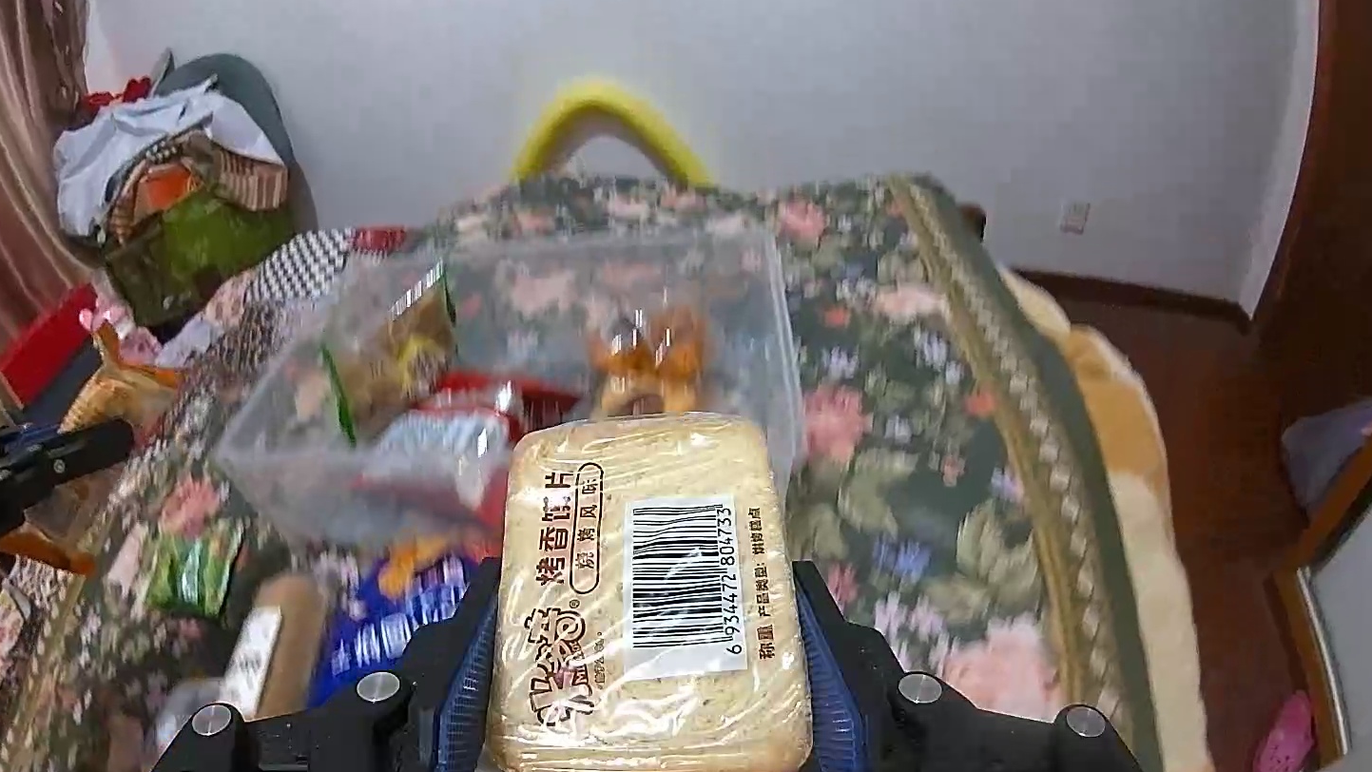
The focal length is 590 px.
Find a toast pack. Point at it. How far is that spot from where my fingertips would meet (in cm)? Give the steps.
Where the fingertips would meet: at (648, 595), depth ~ 12.9 cm
Toast pack: at (647, 609), depth ~ 9.8 cm
Forward = object depth - fingertip depth = 9.8 - 12.9 = -3.1 cm
Right of the fingertips ~ -0.1 cm
Down from the fingertips ~ -0.6 cm
Total distance = sqrt(forward**2 + right**2 + down**2) = sqrt((-3.1)**2 + (-0.1)**2 + (-0.6)**2) = 3.2 cm
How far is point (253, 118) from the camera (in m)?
1.156
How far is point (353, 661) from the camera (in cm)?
18.1
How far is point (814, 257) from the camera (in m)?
0.454
